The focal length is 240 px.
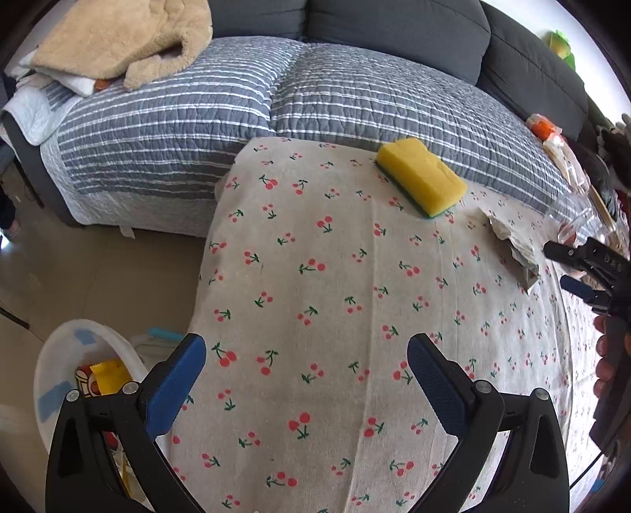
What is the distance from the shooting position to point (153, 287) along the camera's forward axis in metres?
0.460

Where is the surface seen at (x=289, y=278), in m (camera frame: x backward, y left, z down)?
(-0.171, 0.014, 0.009)

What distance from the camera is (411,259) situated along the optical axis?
184 mm

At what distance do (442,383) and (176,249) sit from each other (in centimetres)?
56.8

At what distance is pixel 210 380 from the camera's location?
13.2 centimetres

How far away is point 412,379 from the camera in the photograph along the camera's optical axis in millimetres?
139

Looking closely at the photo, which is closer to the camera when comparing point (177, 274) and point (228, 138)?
point (228, 138)

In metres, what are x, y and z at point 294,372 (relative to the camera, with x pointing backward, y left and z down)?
(-0.138, 0.008, 0.065)

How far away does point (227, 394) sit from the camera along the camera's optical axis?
130 mm

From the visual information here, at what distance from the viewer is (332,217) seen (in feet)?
0.645

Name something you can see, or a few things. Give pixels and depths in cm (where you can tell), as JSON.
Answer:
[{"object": "striped-quilt sofa", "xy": [236, 106], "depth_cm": 23.4}, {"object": "yellow sponge", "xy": [421, 181], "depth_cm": 19.0}, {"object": "white bin", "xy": [66, 355]}]

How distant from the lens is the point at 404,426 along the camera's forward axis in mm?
123

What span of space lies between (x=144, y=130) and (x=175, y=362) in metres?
0.326

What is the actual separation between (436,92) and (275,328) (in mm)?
440

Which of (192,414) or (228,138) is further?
(228,138)

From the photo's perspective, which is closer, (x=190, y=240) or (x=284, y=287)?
(x=284, y=287)

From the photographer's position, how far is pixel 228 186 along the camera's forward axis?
209mm

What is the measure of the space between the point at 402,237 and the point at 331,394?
136 millimetres
